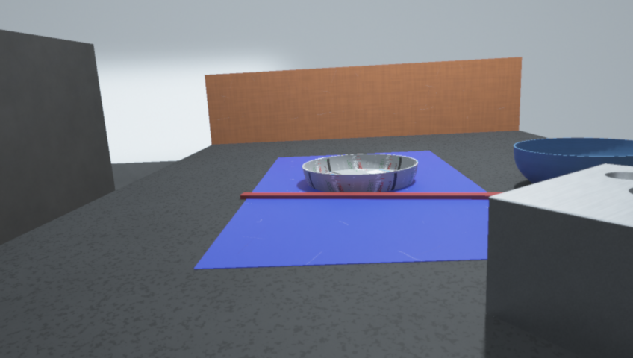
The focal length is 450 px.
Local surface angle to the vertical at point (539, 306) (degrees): 0 deg
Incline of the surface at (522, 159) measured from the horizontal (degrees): 83 deg
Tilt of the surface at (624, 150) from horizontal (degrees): 81 deg
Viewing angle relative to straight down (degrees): 78 deg
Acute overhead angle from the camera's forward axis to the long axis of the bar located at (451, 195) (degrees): 77 deg
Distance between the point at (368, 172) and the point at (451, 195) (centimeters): 14 centimeters
